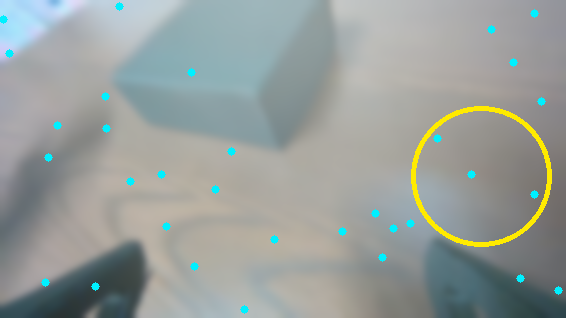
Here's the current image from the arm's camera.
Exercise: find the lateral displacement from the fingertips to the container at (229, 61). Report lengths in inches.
2 left
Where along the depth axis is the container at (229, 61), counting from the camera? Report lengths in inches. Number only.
10
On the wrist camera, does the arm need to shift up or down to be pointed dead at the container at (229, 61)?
up
